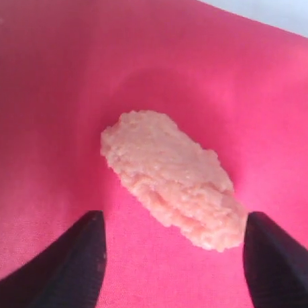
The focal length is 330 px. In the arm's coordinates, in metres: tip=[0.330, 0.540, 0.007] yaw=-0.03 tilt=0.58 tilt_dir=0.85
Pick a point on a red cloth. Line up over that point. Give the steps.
Red cloth: at (41, 164)
Going straight down, the gripper lands at: (165, 228)
Offset right in the image ≈ -0.044 m
Offset up in the image ≈ 0.024 m
Image right, in the arm's axes = (cos(yaw), sin(yaw)) = (cos(-0.03), sin(-0.03)) = (1.000, -0.030)
Image up, in the arm's axes = (-sin(yaw), cos(yaw)) = (0.030, 1.000)
Move = offset right · image right + offset up · image up = -0.044 · (1.000, -0.030) + 0.024 · (0.030, 1.000) = (-0.043, 0.025) m
New position = tip + move = (0.330, 0.540) + (-0.043, 0.025) = (0.287, 0.565) m
Distance to move = √((-0.043)² + 0.025²) = 0.050 m
Already lined up (within 0.02 m)? 0.050 ≥ 0.02, so no
